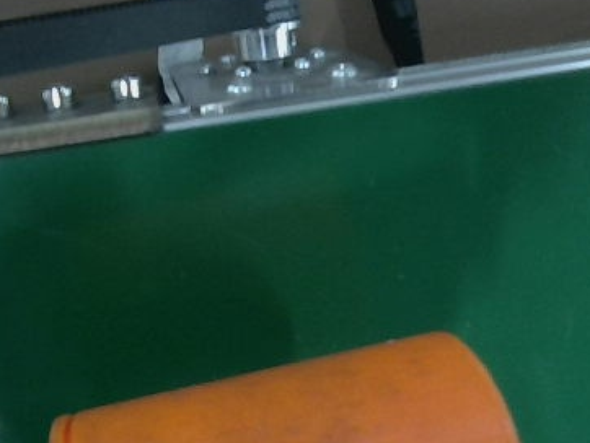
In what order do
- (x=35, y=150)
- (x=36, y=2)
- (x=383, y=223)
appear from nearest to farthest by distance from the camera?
(x=35, y=150) < (x=383, y=223) < (x=36, y=2)

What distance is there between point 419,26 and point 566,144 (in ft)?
0.235

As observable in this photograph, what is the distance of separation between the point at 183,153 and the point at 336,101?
1.50 inches

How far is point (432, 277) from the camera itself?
0.640 ft

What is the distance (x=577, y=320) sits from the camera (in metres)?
0.206

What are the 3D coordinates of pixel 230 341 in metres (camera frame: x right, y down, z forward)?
(-0.016, 0.030, 0.190)

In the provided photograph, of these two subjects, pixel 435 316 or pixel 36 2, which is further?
pixel 36 2

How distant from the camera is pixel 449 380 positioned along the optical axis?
15.3 cm

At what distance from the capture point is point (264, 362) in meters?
0.193

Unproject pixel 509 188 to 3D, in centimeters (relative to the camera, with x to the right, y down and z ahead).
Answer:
(5.3, -0.8, 19.3)

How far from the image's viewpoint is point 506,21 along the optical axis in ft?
0.858

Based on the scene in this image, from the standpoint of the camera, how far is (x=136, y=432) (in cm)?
14.1

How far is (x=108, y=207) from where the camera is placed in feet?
0.574

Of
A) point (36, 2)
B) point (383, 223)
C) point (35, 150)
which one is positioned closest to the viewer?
point (35, 150)

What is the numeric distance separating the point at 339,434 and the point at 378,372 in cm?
1.7

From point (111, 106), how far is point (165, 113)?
0.013 meters

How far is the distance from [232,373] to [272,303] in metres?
0.021

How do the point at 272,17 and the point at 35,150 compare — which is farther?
the point at 272,17

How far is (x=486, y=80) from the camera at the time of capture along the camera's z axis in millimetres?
184

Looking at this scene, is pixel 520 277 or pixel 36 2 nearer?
pixel 520 277

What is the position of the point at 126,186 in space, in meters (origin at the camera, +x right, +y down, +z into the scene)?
(-0.040, -0.008, 0.175)

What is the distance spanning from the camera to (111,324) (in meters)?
0.183

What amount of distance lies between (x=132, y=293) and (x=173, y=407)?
0.042 meters
